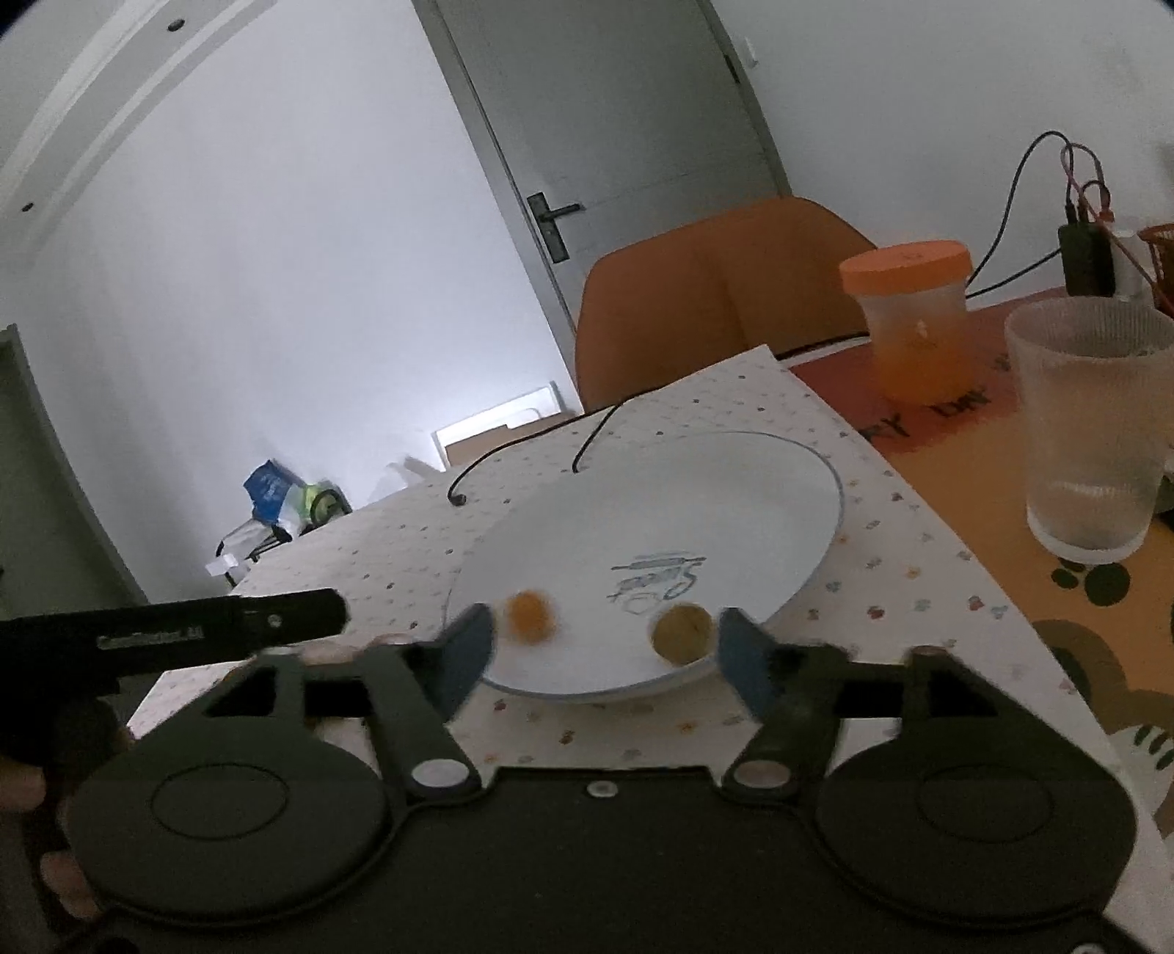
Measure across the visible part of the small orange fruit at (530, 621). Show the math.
Real span ≈ 2.7 cm
Endpoints: (526, 590), (533, 645)
Apparent span = √((533 - 526)² + (645 - 590)²) = 55 px
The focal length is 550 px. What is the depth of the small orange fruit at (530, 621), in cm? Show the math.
Distance = focal length × real span / apparent span = 550 × 2.7 / 55 = 27.0 cm
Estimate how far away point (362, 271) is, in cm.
160.1
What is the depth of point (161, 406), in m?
1.777
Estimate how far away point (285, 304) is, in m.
1.638
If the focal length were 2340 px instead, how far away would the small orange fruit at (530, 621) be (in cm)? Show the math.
Distance = focal length × real span / apparent span = 2340 × 2.7 / 55 = 114.9 cm
